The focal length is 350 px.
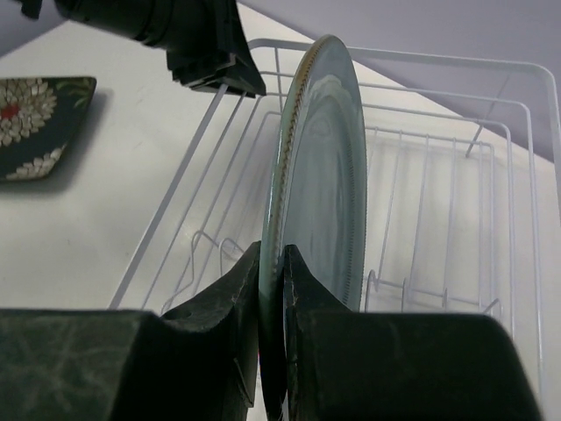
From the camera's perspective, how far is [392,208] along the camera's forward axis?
0.390 meters

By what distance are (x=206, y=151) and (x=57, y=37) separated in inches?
16.66

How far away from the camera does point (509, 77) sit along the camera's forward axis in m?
0.372

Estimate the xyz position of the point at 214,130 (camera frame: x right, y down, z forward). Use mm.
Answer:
(-101, -108, 472)

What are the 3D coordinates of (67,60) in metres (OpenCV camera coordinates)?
(-0.378, -0.254, 0.582)

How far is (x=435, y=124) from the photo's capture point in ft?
1.454

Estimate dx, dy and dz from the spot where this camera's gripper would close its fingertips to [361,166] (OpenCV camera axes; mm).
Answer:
(57, -48, 92)

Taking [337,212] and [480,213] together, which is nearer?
[337,212]

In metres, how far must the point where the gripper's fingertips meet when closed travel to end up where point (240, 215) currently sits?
0.259

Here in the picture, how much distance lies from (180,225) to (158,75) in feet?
0.926

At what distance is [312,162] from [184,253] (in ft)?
0.817

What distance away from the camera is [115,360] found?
0.031m

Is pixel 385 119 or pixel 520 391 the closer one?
pixel 520 391

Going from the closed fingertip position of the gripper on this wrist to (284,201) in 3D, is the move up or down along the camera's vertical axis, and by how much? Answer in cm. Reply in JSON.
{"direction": "up", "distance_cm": 2.1}

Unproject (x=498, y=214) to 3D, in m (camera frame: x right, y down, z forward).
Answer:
(0.231, 0.006, 0.375)

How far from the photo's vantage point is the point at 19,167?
0.455 meters

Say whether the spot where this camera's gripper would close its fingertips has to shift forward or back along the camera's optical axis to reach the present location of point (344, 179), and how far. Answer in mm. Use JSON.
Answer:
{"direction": "forward", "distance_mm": 78}

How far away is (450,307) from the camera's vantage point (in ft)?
1.092

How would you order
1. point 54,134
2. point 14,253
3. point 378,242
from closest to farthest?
point 378,242
point 14,253
point 54,134

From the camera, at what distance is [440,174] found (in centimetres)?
40.6

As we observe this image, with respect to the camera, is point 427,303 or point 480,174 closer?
point 427,303

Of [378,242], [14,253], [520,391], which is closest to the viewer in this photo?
[520,391]

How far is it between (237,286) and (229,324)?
0.091ft

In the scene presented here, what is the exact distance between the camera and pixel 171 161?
452 mm

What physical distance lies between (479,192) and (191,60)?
0.335 meters

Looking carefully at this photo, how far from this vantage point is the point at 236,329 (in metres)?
0.068

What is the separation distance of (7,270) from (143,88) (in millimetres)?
308
